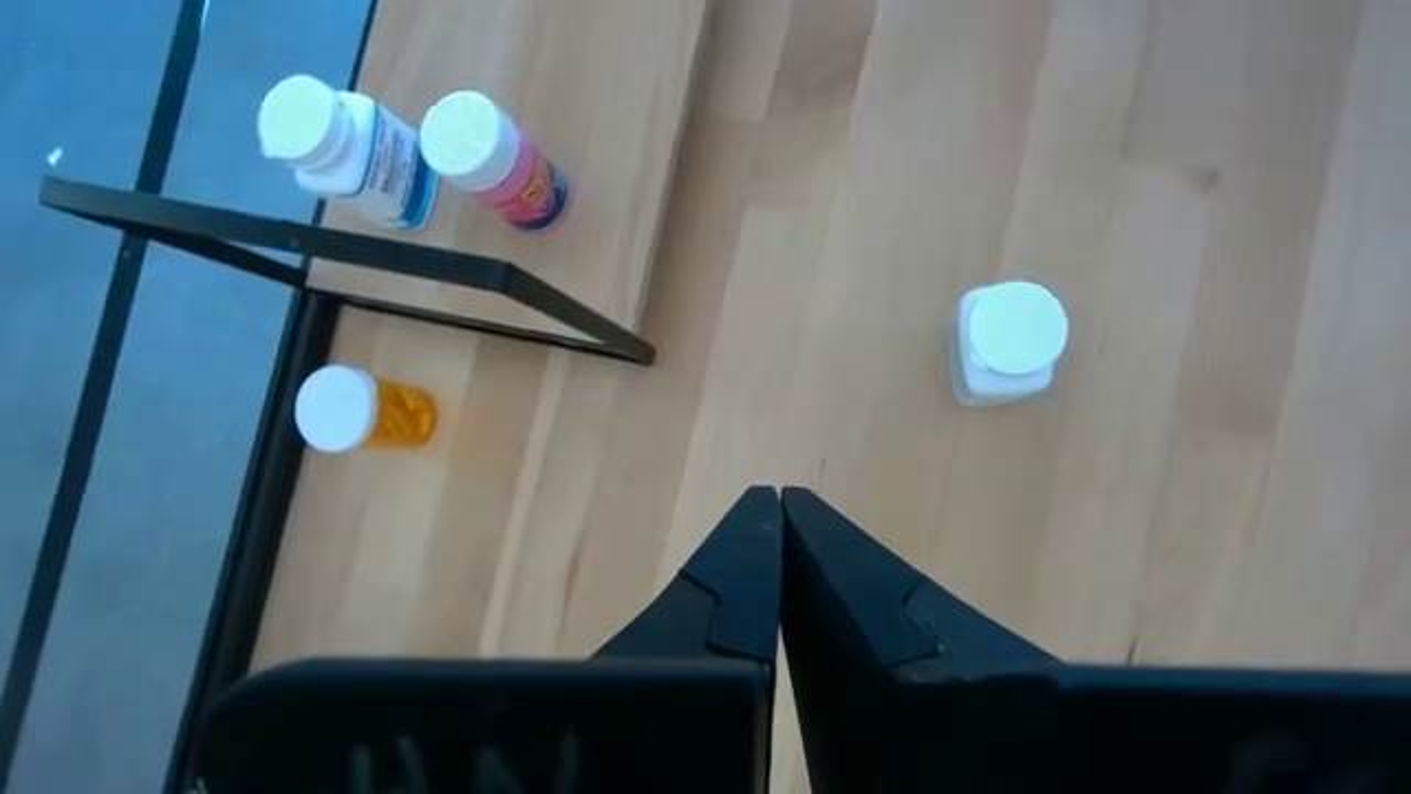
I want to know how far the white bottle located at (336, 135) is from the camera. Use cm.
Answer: Approx. 31.6 cm
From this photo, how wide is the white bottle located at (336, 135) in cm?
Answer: Approx. 5.1 cm
